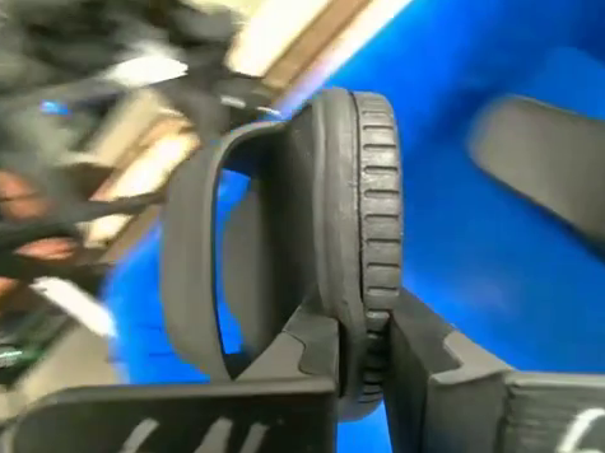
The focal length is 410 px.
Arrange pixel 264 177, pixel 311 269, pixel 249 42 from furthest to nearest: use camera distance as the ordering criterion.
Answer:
pixel 249 42 > pixel 264 177 > pixel 311 269

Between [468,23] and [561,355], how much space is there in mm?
324

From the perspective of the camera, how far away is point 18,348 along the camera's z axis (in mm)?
739

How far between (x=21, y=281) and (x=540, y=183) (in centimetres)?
68.6

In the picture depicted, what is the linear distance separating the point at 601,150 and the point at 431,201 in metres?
0.179

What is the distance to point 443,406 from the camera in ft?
0.191

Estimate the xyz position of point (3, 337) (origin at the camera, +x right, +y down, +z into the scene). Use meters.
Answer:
(-0.527, 0.197, 0.745)

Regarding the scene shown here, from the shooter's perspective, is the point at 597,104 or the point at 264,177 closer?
the point at 264,177

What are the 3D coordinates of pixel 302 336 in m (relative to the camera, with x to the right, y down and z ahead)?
(0.000, 0.020, 0.073)

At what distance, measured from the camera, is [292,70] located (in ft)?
2.066

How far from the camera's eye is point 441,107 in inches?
17.72

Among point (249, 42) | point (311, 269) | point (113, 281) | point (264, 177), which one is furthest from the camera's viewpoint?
point (249, 42)

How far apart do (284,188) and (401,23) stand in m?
0.301

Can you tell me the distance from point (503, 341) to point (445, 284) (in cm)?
7.9

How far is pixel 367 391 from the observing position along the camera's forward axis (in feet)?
0.305

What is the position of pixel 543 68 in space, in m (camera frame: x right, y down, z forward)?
(0.275, -0.181, 0.456)

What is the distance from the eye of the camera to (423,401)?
0.217 ft

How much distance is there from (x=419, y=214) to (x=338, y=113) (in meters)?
0.398

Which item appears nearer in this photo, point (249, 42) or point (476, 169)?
point (476, 169)

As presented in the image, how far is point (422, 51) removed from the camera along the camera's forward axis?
386 mm

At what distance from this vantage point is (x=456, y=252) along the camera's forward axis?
1.440 ft

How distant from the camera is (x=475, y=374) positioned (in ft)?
0.193

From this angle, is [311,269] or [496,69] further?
[496,69]
